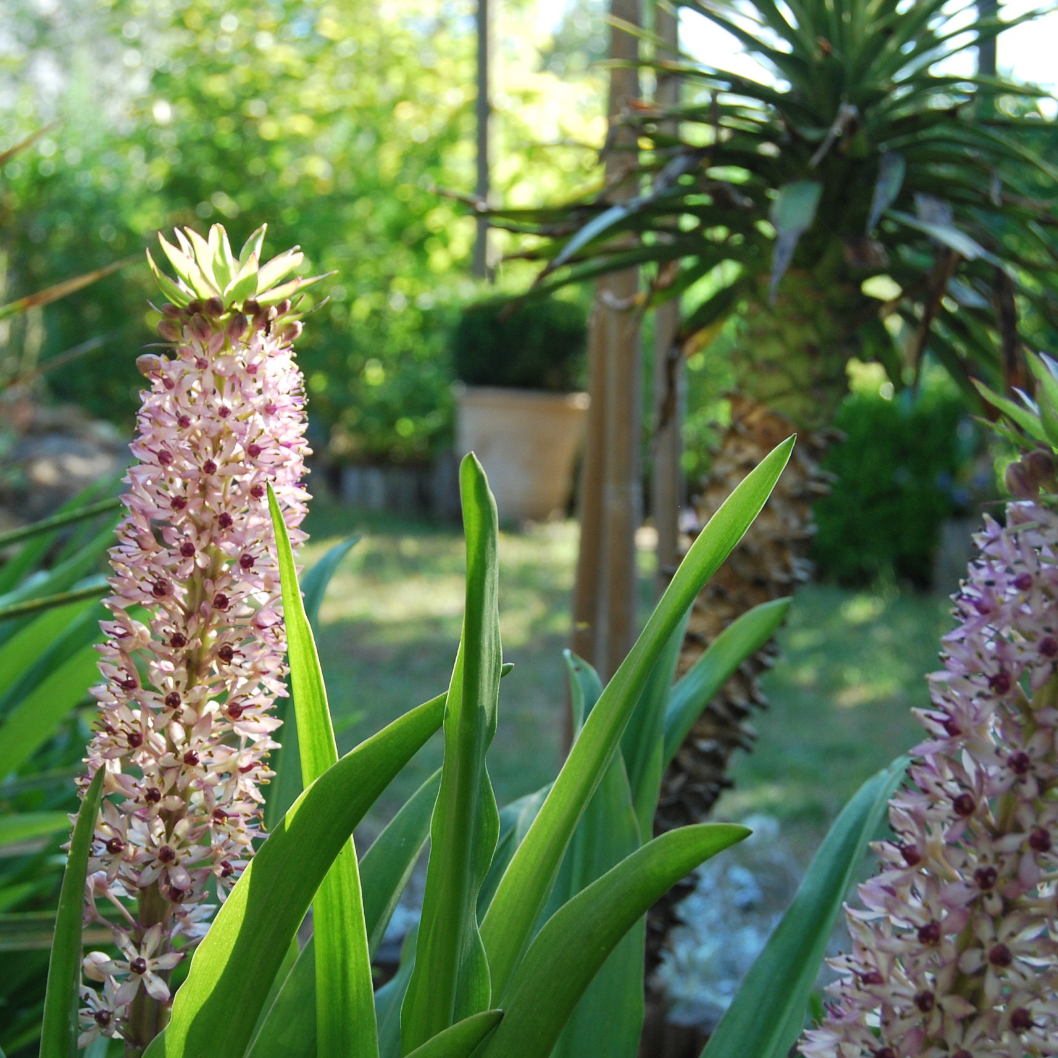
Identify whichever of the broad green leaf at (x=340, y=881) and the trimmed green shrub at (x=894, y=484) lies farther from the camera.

The trimmed green shrub

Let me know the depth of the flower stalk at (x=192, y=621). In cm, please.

Approximately 67.8 centimetres

